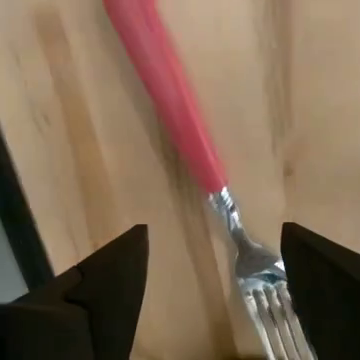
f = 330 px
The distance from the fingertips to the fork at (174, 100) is fifty-six millimetres.
